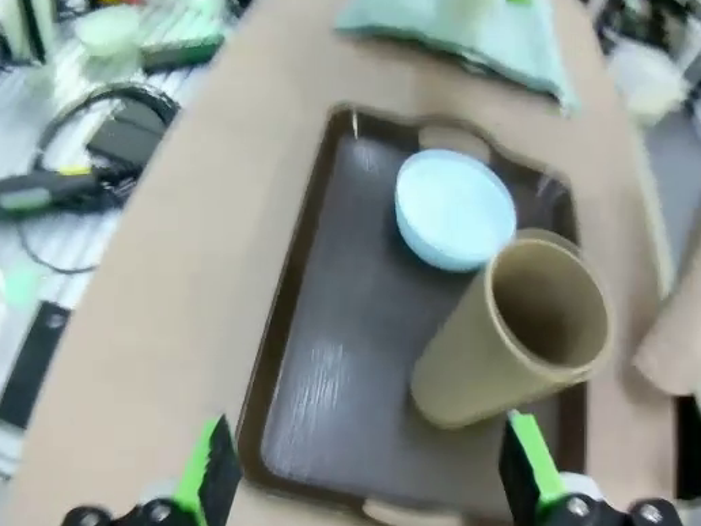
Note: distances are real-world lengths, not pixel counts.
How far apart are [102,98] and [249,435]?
0.59 metres

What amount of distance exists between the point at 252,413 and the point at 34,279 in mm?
363

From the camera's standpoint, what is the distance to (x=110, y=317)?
37.1 centimetres

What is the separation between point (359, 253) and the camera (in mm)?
445

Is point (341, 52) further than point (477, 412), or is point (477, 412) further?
point (341, 52)

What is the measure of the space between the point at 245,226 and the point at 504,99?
1.301 feet

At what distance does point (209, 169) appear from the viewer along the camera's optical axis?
0.47 meters

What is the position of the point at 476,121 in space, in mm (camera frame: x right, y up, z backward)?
(154, 176, -580)

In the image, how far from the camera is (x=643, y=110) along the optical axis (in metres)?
2.36

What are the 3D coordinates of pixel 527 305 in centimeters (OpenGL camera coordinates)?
(12.3, -2.8, -32.5)

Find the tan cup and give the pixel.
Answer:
[516,335]

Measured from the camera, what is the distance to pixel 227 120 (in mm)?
502

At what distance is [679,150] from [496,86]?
2418 mm

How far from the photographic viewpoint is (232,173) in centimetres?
46.8

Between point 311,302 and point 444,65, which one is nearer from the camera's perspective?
point 311,302

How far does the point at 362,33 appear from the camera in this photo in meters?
0.63

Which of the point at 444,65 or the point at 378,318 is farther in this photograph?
the point at 444,65

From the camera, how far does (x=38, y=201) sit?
1.752 ft
